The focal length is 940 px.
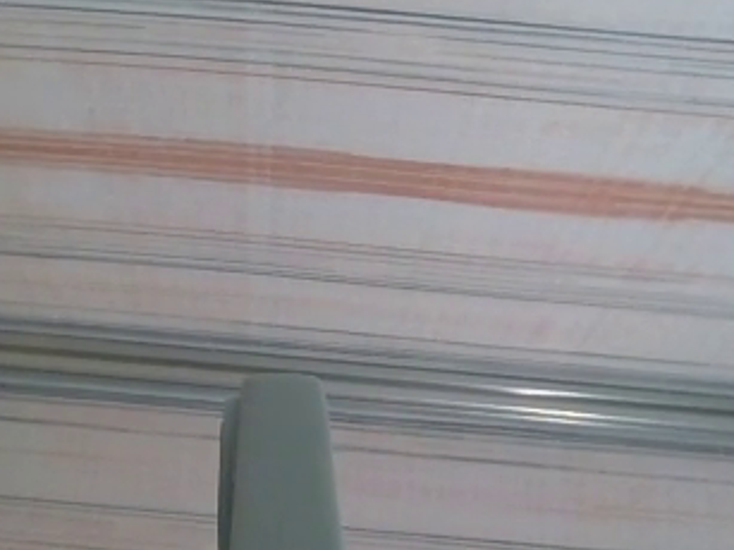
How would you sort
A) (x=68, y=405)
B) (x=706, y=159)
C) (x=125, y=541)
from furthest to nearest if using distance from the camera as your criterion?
(x=68, y=405), (x=125, y=541), (x=706, y=159)

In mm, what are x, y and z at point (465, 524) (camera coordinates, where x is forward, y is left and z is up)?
(830, -87, -224)

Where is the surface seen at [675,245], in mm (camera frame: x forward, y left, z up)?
(673, -210, 19)

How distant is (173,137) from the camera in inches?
22.98

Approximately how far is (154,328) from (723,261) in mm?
464

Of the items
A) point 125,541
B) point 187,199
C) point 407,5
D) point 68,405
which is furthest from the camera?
point 68,405

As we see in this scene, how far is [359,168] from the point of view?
1.998 feet

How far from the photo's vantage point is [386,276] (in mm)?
726

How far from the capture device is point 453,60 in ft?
1.71

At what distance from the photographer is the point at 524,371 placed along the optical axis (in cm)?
86.0

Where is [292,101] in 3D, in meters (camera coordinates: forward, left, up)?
(0.554, 0.044, 0.099)

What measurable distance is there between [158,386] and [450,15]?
48.4 centimetres

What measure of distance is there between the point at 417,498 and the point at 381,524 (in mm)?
42

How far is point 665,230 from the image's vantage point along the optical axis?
65.5 cm

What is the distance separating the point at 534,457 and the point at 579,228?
0.29 meters

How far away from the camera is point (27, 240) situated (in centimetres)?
69.8

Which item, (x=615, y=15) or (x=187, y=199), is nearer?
(x=615, y=15)

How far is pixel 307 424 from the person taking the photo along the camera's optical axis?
105mm

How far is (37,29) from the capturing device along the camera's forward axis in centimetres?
50.3

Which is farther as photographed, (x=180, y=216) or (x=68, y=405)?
(x=68, y=405)

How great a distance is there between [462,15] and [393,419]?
0.46 meters

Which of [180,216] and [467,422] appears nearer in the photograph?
[180,216]

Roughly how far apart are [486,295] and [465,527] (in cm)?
22.4
